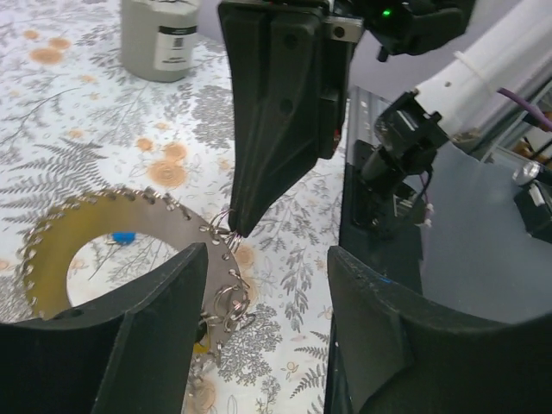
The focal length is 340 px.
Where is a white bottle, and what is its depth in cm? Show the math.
Pixel: (158, 28)
Opposite edges: (121, 40), (196, 40)
Size in pixels = 196 - 121 = 75 px
Actual size ≈ 10.7 cm
Depth = focal length * actual size / size in pixels = 340 * 10.7 / 75 = 48.5 cm
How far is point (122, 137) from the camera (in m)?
0.43
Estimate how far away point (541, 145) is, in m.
2.38
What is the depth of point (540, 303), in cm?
50.7
